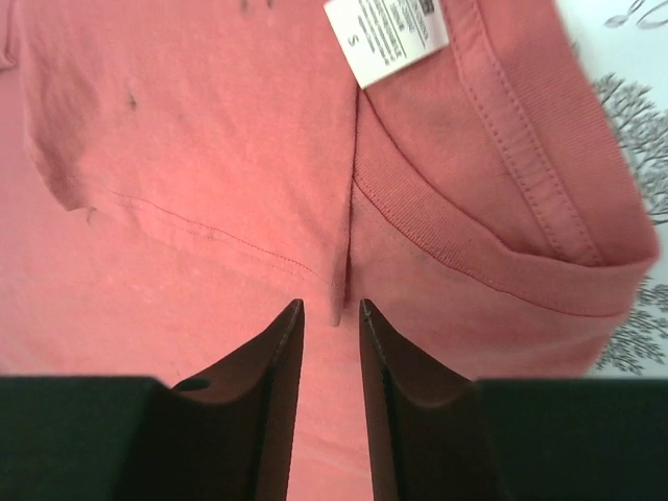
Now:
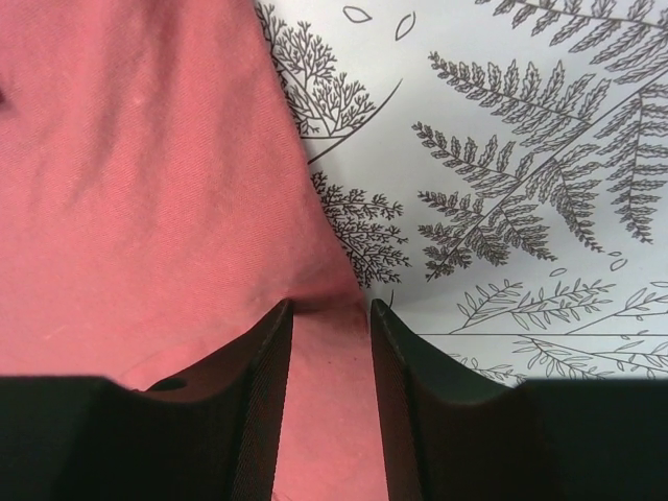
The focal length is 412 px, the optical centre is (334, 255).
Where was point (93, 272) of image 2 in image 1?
[313, 268]
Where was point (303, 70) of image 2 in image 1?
[645, 151]
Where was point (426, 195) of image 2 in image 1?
out of view
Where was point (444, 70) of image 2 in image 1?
out of view
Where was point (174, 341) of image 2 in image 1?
[354, 353]
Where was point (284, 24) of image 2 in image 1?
[650, 107]
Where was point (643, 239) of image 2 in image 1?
out of view
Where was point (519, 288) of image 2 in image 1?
out of view
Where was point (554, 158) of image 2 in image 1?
out of view
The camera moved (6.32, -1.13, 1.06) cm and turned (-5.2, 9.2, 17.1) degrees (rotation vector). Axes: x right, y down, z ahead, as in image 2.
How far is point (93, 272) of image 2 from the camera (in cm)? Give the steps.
Match in image 1: (313, 268)
Lens distortion: small
Corrected for the turn = (313, 268) rotated by (5.2, -9.2, -17.1) degrees = (246, 247)
Parallax in x = 246 − 93 = 153 px
Pixels from centre = 246 − 334 = -88 px
Depth = (focal length × move right − pixels from centre × move ahead) ÷ parallax = (412 × 6.32 − (-88) × 1.06) ÷ 153 = (2603.84 − (-93.28)) ÷ 153 = 2697.12 ÷ 153 = 17.6 cm
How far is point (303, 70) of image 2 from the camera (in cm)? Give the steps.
Match in image 1: (645, 151)
Lens distortion: small
Corrected for the turn = (645, 151) rotated by (5.2, -9.2, -17.1) degrees = (516, 49)
Parallax in x = 516 − 303 = 213 px
Pixels from centre = 516 − 334 = 182 px
Depth = (focal length × move right − pixels from centre × move ahead) ÷ parallax = (412 × 6.32 − 182 × 1.06) ÷ 213 = (2603.84 − 192.92) ÷ 213 = 2410.92 ÷ 213 = 11.3 cm
